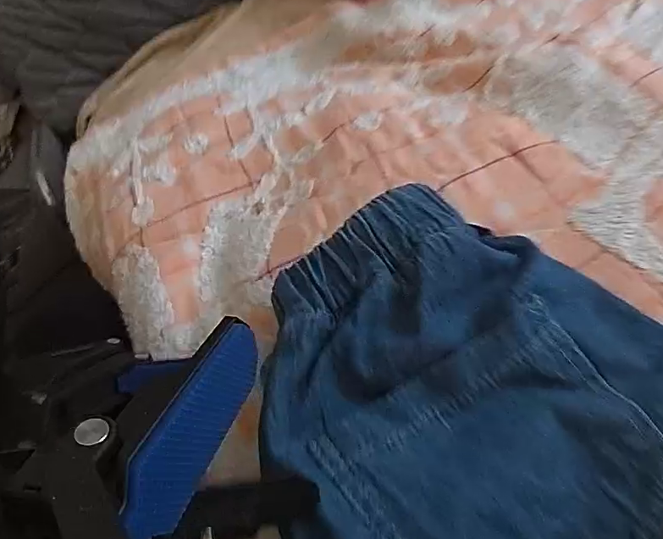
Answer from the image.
- How far does the spot at column 499, row 458 lie from the point of view of this shot?
- Around 17.0 cm.
- Tell me which of the spot at column 546, row 56 and the spot at column 637, row 446 sits nearer to the lens.
- The spot at column 637, row 446.
- Depth check: is the spot at column 174, row 110 in front of the spot at column 592, row 129 from the camera's point of view? Answer yes or no.
- No.
- What's the depth to the spot at column 297, row 419?
- Around 18.2 cm.
